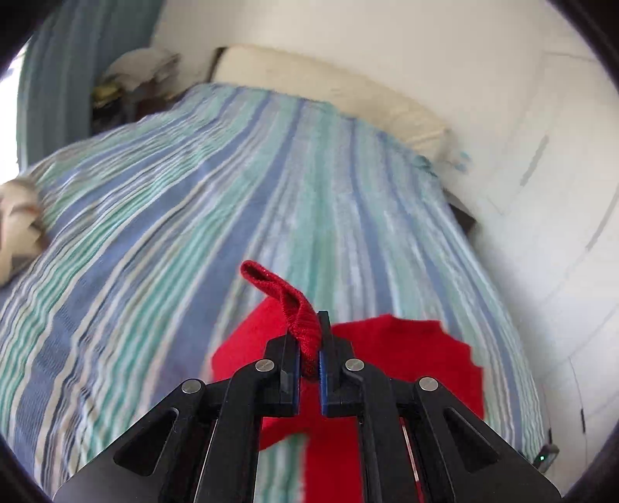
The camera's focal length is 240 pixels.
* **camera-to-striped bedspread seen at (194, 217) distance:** 473 millimeters
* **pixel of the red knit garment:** (402, 364)
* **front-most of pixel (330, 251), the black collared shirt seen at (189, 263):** not in view
